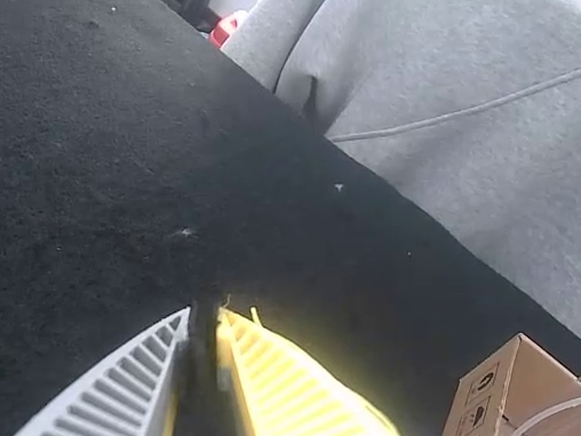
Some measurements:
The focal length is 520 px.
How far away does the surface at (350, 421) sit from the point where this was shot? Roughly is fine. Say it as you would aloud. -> Nine centimetres
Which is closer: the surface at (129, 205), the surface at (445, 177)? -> The surface at (129, 205)
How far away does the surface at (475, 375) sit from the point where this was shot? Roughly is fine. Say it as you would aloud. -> Thirty-one centimetres
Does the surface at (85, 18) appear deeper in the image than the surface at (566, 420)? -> Yes
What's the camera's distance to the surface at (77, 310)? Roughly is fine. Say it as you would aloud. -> Twenty-three centimetres
